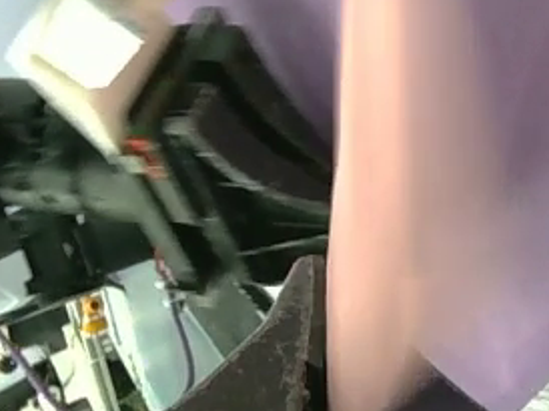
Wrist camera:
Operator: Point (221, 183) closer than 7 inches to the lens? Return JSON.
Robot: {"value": false}
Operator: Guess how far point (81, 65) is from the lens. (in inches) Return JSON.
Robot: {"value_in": 9.8}
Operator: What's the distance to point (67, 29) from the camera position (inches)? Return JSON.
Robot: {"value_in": 9.5}
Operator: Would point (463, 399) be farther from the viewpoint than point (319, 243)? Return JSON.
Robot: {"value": false}
